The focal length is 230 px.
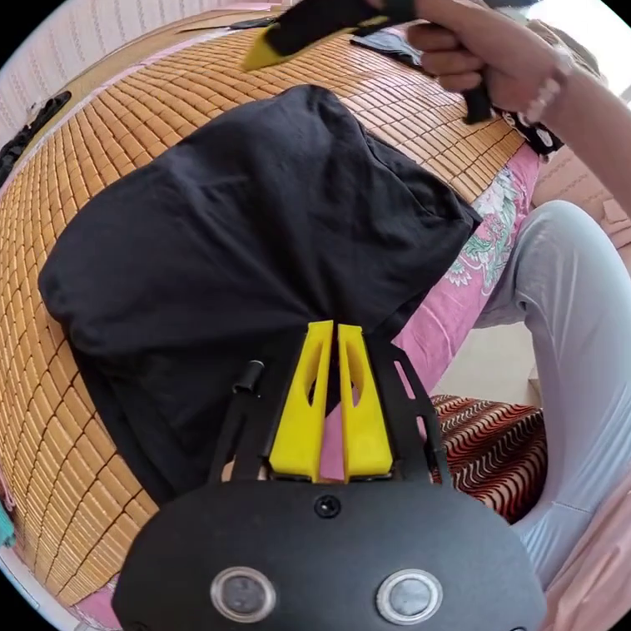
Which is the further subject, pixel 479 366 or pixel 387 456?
pixel 479 366

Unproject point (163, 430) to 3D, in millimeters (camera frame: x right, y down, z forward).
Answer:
(-130, 95, 160)

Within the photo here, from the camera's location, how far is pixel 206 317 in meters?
0.18

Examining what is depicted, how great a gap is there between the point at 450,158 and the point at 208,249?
357 mm

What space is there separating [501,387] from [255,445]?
3.817 ft

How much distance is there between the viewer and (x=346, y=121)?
0.20 meters

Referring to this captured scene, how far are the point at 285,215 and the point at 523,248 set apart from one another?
370 mm

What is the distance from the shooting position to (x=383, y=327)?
198 millimetres

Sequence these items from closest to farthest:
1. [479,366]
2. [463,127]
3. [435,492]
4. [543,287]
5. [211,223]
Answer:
1. [435,492]
2. [211,223]
3. [543,287]
4. [463,127]
5. [479,366]

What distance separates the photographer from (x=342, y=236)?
0.21 m

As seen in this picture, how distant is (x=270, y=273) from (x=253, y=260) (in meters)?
0.02

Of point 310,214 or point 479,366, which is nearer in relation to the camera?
point 310,214

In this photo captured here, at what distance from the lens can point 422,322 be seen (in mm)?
210

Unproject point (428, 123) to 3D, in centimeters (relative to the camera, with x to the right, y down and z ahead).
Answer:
(18.3, -33.0, 28.9)

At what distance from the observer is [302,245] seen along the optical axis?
19.9 cm

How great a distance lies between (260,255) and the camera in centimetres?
19.8

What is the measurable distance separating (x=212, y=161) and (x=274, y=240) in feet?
0.36

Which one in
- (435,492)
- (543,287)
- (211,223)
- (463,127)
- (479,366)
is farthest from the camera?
(479,366)

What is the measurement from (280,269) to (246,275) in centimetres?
2.9

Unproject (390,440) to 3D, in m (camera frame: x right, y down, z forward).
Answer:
(0.023, 0.040, 0.065)

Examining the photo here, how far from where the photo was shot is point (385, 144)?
239 mm

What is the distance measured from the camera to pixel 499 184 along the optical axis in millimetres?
284
